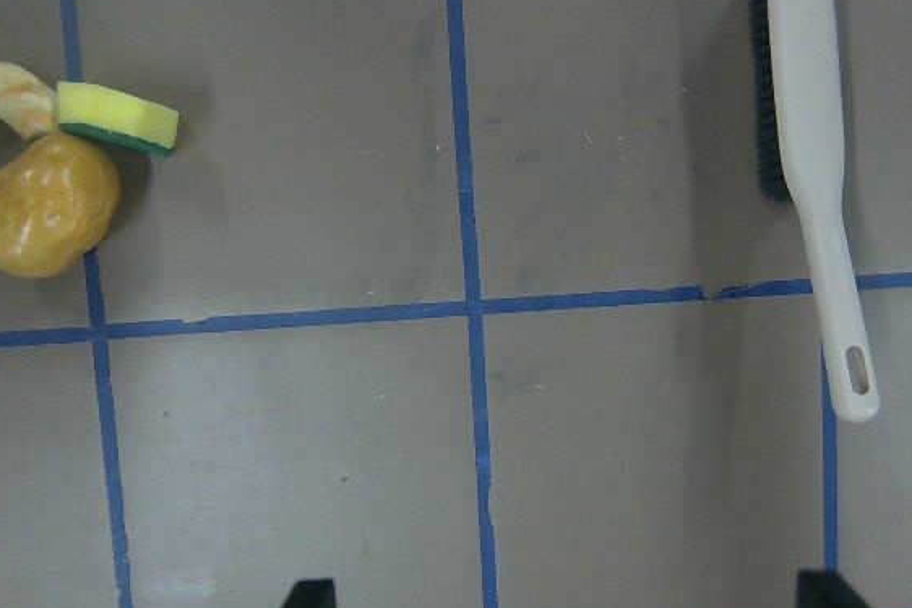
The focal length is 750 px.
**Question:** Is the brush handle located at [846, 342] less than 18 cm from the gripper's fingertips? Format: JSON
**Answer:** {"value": false}

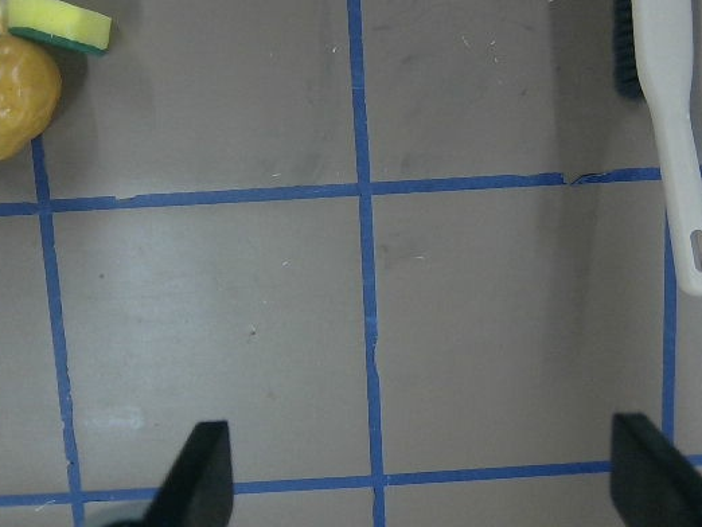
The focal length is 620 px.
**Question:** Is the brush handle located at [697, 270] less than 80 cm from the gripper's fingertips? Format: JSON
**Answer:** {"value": true}

